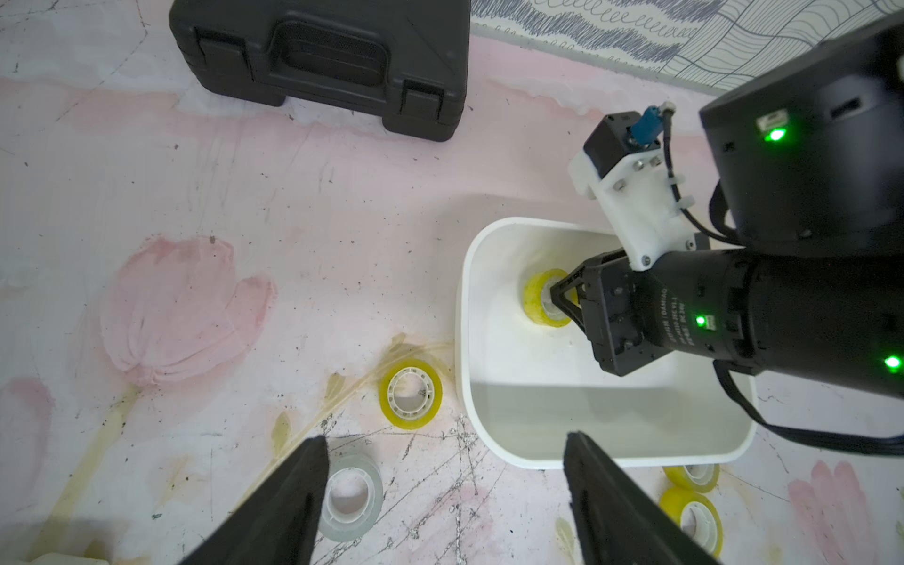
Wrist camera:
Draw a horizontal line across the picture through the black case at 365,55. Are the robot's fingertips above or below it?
below

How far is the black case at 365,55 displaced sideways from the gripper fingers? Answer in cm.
left by 7.1

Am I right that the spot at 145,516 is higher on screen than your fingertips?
no

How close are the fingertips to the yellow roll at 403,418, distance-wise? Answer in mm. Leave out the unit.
152

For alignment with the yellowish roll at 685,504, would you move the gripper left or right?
right

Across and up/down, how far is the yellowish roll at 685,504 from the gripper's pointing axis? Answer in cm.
right by 19.9, then down by 19.1

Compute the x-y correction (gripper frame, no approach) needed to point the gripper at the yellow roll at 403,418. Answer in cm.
left by 3.2, then down by 10.7

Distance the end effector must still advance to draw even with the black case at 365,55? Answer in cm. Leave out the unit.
26.7

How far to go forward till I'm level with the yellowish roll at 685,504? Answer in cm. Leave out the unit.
9.2

